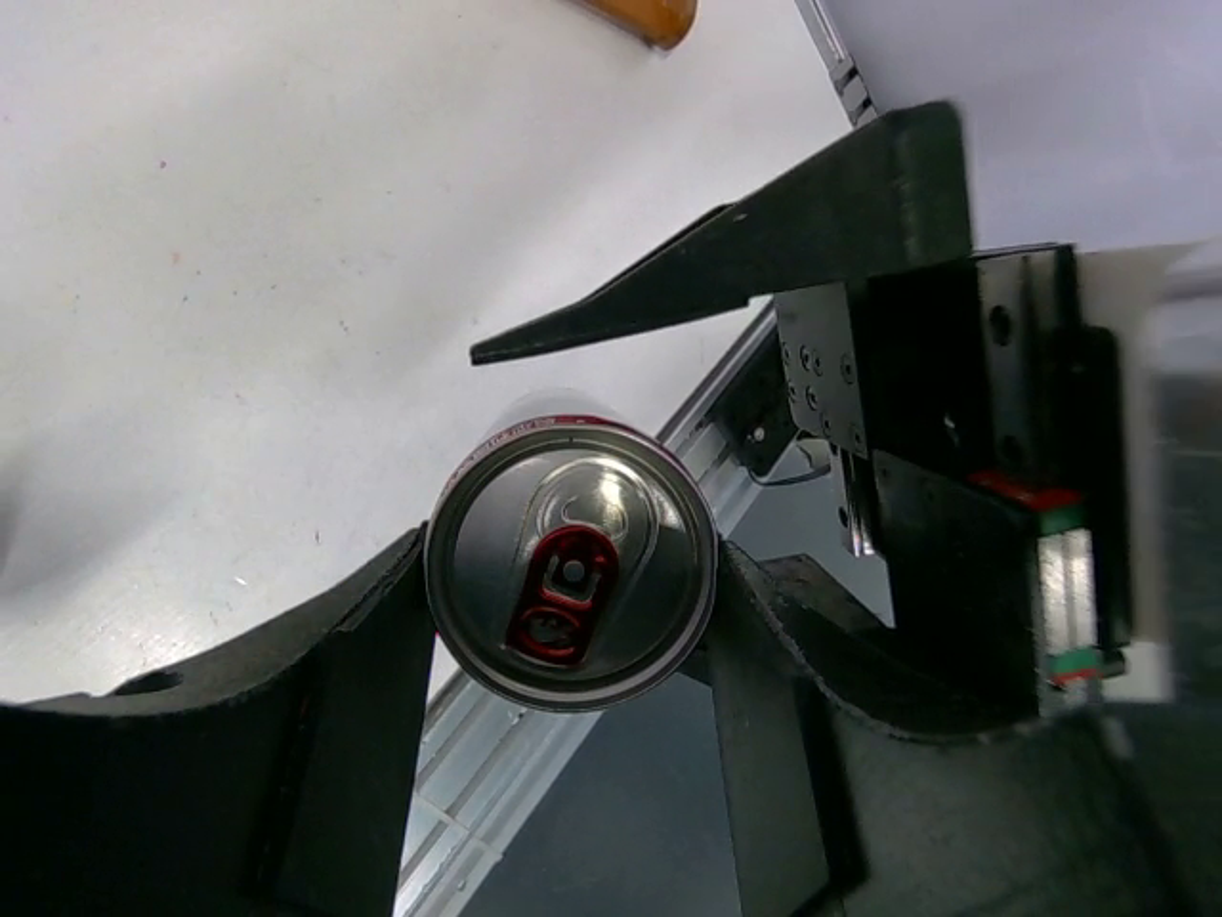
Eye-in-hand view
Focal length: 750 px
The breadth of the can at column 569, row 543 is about 5.0 centimeters.
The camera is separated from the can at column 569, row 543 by 12.8 centimeters.
